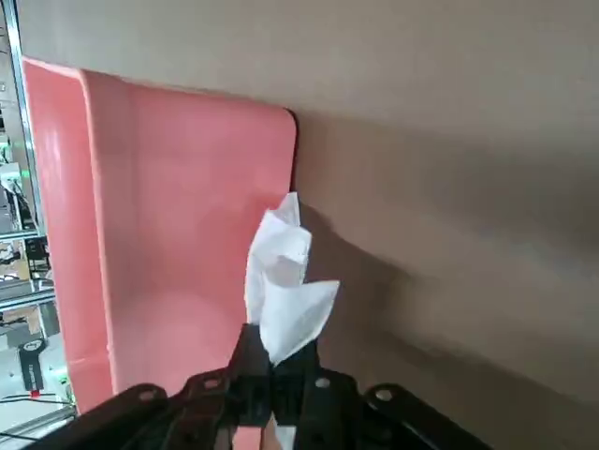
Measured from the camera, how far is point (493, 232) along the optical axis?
125 millimetres

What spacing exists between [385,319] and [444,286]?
1.44 inches

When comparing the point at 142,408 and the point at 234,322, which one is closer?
the point at 142,408

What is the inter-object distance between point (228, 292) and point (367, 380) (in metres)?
0.086

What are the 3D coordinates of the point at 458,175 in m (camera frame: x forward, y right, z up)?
(0.132, 0.057, 0.019)

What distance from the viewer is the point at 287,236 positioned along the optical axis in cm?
16.8

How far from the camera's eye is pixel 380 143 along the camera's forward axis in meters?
0.157

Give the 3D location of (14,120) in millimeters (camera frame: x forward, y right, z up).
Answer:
(2056, -1649, 620)

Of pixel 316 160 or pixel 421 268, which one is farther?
pixel 316 160

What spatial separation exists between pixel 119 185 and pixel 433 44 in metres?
0.129

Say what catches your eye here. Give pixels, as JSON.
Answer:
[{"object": "tissue", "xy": [285, 282]}]

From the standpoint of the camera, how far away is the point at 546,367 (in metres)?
0.119

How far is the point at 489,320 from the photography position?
0.131 m

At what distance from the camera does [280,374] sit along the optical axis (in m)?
0.116

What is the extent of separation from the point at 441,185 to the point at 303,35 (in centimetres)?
10.7

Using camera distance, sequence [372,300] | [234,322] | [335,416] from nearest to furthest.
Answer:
[335,416], [372,300], [234,322]

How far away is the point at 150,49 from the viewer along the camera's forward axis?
1.134 ft

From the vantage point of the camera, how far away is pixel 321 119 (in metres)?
0.182
